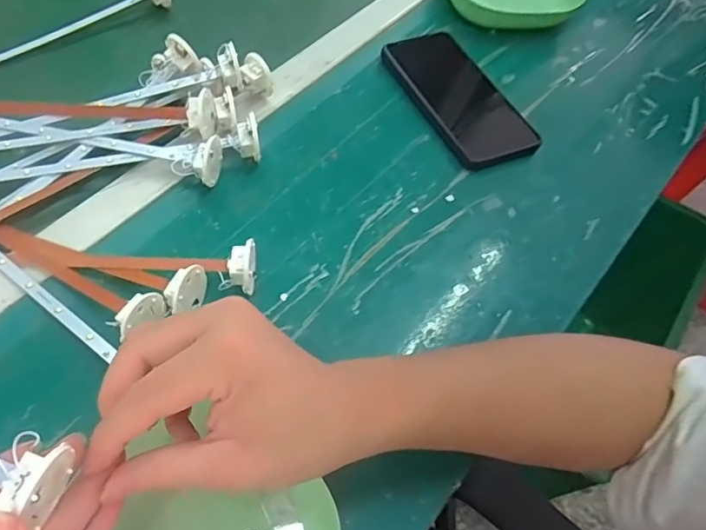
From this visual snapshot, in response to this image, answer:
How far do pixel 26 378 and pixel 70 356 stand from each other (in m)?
0.032

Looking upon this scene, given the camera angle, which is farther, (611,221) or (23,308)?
(611,221)

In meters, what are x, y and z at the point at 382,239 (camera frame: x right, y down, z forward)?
(0.019, -0.019, 0.421)

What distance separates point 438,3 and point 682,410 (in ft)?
1.578

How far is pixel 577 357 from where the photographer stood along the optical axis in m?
0.318

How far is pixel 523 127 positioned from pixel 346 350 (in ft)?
0.926

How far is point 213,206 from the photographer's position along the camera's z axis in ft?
1.331

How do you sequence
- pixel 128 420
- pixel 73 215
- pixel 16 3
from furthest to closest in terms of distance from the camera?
pixel 16 3
pixel 73 215
pixel 128 420

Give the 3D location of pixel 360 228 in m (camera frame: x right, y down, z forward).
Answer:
(0.002, -0.027, 0.422)

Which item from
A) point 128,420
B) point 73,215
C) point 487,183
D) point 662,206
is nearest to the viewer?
point 128,420

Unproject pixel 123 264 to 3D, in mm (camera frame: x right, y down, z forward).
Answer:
(-166, -1, 349)

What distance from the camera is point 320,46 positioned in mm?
542

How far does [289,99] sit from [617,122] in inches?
12.14

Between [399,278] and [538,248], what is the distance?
4.69 inches

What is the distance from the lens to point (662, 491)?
0.297m

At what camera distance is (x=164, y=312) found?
0.325m

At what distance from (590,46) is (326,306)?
44.0 cm

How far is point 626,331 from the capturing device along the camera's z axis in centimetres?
122.9

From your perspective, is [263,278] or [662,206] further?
[662,206]

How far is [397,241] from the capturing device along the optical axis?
0.424 meters

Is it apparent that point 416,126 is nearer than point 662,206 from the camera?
Yes

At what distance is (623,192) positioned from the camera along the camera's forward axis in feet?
1.655

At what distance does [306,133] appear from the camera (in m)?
0.471
